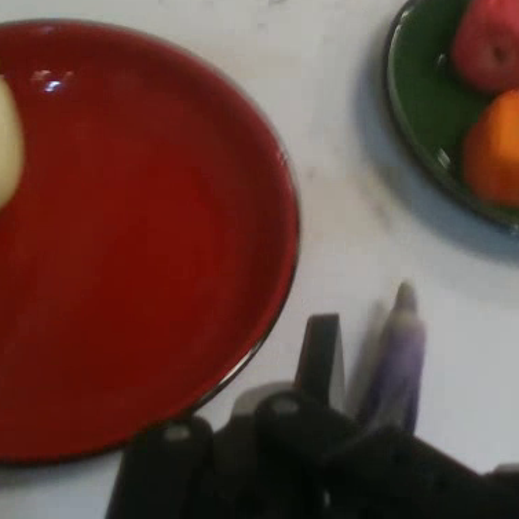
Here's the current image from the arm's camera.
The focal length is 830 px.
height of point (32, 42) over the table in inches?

It's 1.2 inches up.

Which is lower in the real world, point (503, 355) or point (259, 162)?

Point (503, 355) is lower.

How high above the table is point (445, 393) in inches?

Its height is 0.0 inches.

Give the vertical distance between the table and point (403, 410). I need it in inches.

Its height is 1.4 inches.

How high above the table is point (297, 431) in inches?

Its height is 11.9 inches.

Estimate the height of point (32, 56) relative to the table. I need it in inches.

It's 0.9 inches up.

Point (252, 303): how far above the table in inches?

It's 0.8 inches up.

